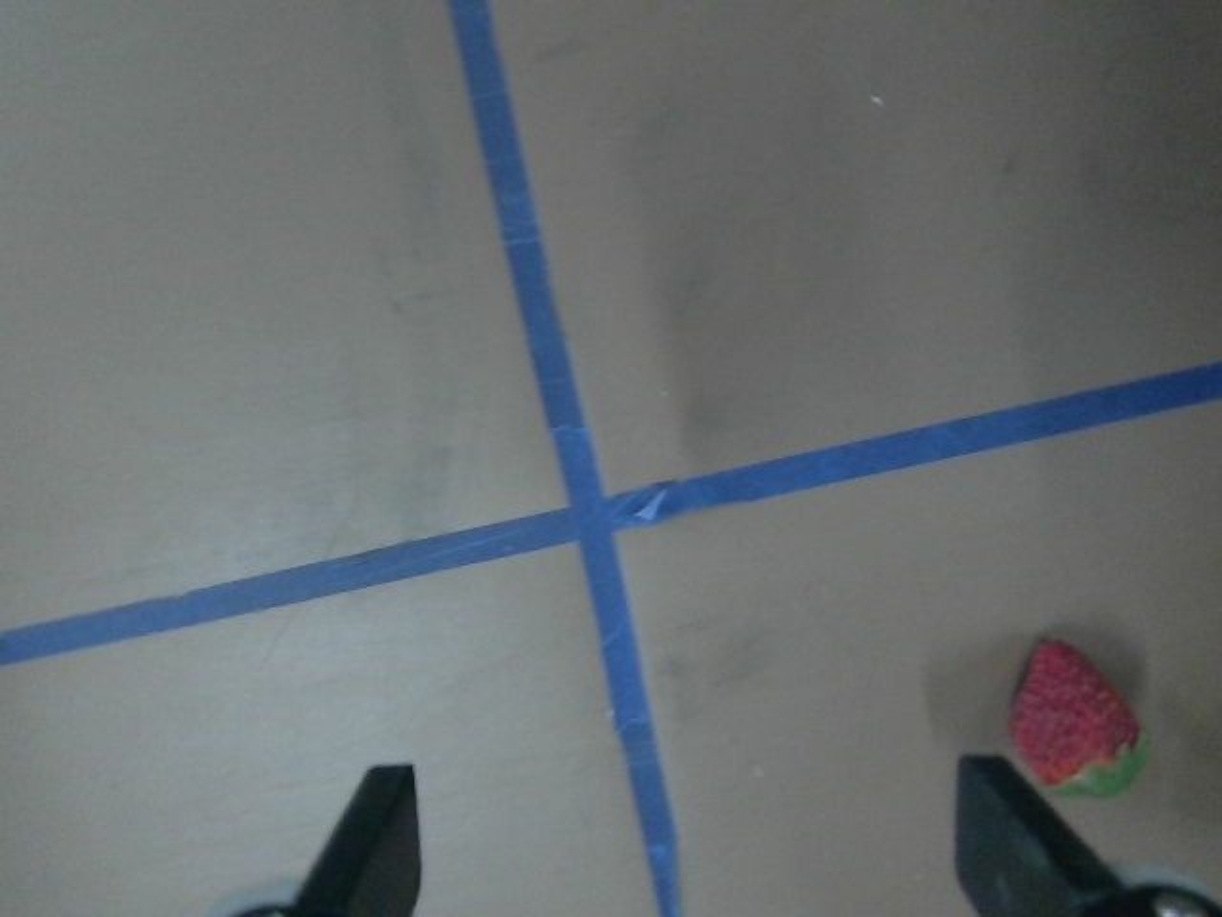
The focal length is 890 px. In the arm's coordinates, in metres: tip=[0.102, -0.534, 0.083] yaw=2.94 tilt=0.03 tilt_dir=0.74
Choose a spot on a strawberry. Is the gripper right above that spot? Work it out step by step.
Strawberry: pixel (1075, 730)
Spot straight below the gripper: (666, 624)
Gap right in the picture: about 0.103 m
Gap up in the picture: about -0.021 m
Picture right, in the arm's axes = (cos(yaw), sin(yaw)) = (cos(2.94), sin(2.94)) = (-0.980, 0.200)
Picture up, in the arm's axes = (-sin(yaw), cos(yaw)) = (-0.200, -0.980)
Move = gap right * picture right + gap up * picture up = 0.103 * (-0.980, 0.200) + (-0.021) * (-0.200, -0.980) = (-0.097, 0.041) m
Goal = tip + move = (0.102, -0.534) + (-0.097, 0.041) = (0.005, -0.493) m
Length of the move = sqrt((-0.097)^2 + 0.041^2) = 0.105 m
Lined up (within 0.02 m)? 0.105 >= 0.02, so no
